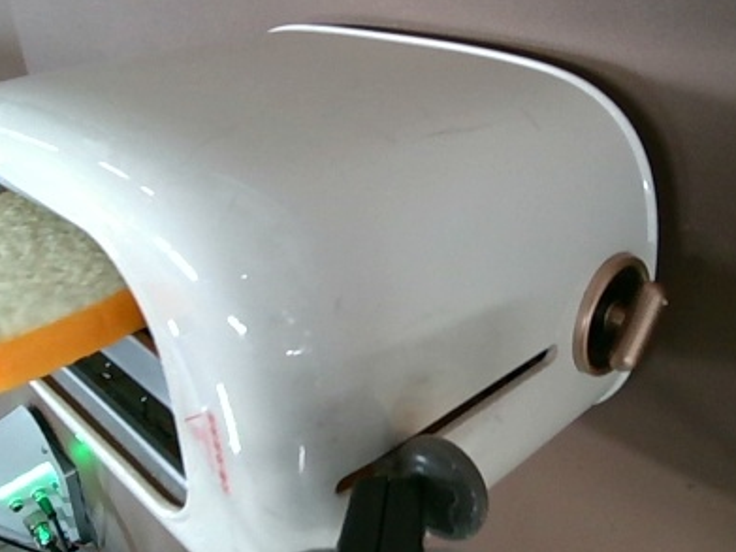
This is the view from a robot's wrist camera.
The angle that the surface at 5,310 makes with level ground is 80 degrees.
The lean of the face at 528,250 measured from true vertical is 0 degrees.
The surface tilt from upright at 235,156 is 5 degrees.
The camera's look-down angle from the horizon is 35 degrees.
